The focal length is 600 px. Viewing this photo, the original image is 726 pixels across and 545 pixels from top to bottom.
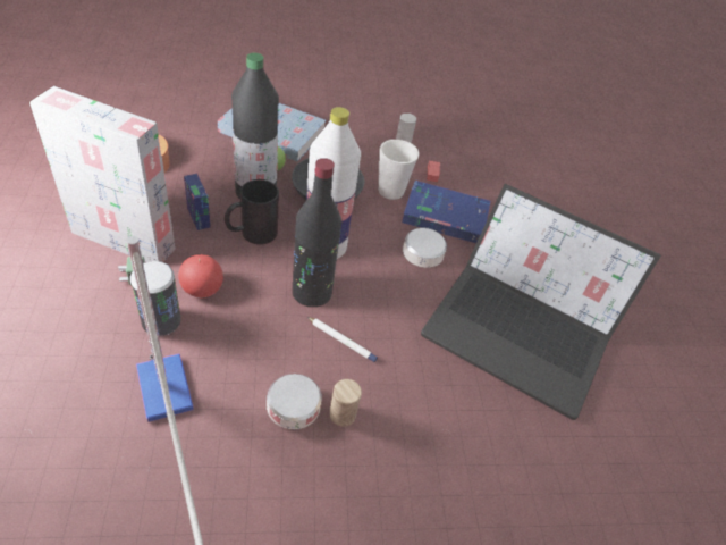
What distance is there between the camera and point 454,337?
1.090 metres

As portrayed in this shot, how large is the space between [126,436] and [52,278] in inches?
14.02

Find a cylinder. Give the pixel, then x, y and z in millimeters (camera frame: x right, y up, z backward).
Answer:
(345, 402), at (-26, -195, -904)

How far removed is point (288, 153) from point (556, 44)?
43.08 inches

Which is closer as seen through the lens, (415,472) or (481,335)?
(415,472)

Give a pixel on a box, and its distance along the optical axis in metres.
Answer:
[196,201], 1.148 metres

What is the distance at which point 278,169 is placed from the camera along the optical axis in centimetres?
133.3

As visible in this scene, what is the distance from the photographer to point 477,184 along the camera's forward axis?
4.652 ft

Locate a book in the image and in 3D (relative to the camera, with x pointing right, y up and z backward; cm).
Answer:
(446, 211), at (17.9, 13.1, -129.7)

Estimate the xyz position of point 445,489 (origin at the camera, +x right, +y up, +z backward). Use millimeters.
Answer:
(124, -327, -909)

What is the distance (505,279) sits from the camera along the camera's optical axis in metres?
1.185

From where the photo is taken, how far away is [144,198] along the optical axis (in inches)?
39.55

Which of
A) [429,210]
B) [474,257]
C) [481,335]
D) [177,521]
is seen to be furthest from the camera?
[429,210]

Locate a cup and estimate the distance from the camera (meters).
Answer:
[394, 170], 1.273 meters

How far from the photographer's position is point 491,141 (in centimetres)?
154.6

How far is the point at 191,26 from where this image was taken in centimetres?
174.3

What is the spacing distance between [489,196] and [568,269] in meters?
0.328

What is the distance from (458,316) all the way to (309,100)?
0.757 metres

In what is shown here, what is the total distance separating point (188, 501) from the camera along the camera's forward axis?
72.1 centimetres

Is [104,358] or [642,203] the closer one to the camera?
[104,358]

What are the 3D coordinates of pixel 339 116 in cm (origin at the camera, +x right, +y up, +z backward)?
(-3.8, 25.5, -98.6)
